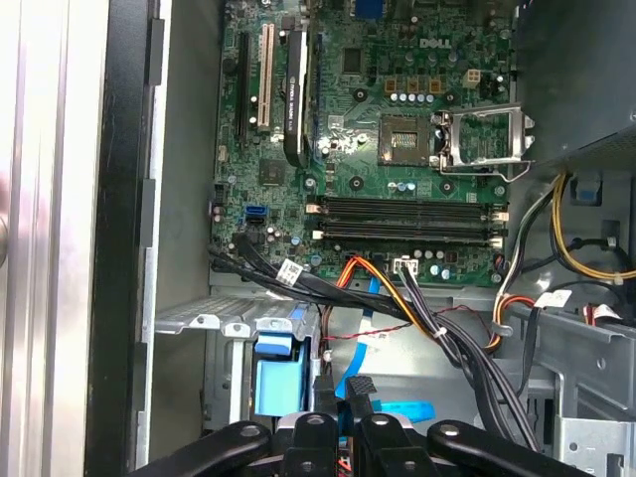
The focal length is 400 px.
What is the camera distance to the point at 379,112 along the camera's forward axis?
33.0cm

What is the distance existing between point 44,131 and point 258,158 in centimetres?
20.8

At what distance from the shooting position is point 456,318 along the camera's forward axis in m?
0.332

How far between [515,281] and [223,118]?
28.4cm

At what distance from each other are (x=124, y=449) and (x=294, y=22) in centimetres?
32.9

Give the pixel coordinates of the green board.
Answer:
(398,150)

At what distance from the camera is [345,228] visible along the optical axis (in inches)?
12.47

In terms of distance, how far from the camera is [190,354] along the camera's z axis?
0.306 metres

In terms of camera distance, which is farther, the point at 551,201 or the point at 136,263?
the point at 551,201

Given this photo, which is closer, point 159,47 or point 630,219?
point 159,47

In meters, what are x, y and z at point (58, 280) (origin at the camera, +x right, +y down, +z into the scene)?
(-0.238, 0.035, 0.360)

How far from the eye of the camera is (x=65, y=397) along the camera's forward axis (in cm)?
35.9

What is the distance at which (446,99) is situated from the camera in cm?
32.7

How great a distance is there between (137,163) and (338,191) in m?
0.183

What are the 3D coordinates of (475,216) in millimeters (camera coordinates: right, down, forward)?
(128, -21, 315)

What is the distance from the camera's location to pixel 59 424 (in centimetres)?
35.9

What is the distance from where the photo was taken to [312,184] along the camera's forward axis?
1.081ft
